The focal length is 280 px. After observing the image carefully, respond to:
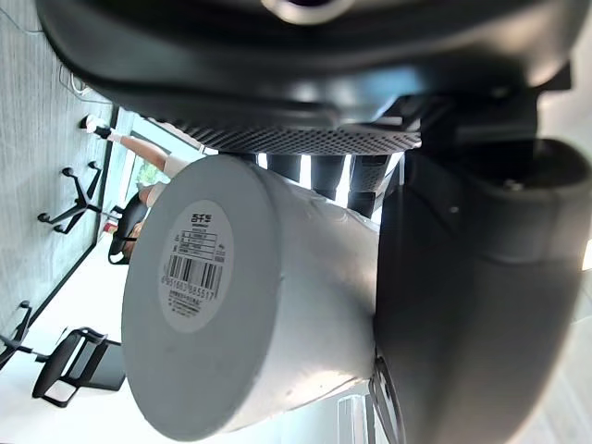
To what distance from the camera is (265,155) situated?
3.93 inches

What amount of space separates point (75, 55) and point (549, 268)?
7.8 cm

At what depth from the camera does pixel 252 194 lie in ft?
0.20

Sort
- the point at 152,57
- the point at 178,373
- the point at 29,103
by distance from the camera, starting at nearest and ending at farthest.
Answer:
the point at 152,57 → the point at 178,373 → the point at 29,103

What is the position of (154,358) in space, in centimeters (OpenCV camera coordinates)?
(-3.9, 3.0, 6.8)

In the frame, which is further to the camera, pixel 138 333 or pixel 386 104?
pixel 138 333

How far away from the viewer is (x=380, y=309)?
62mm

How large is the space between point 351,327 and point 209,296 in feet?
0.11

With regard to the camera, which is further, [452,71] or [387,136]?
[387,136]

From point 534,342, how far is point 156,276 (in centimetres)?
8.4

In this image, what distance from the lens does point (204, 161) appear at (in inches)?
2.97

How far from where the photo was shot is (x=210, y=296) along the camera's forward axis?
6.0 centimetres

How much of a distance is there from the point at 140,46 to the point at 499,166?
0.06m

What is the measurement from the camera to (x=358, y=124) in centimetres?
6.1

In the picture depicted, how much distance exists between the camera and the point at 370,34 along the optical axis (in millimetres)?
37

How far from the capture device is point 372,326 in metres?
0.07

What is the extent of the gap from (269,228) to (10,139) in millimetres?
1877

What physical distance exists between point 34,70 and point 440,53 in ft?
5.96

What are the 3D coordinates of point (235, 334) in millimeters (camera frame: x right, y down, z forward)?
(-14, 19, 53)

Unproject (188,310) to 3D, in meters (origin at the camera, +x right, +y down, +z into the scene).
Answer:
(-0.028, 0.017, 0.064)

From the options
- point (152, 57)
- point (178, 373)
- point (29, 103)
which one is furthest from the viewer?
point (29, 103)

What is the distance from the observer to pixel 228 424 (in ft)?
0.16
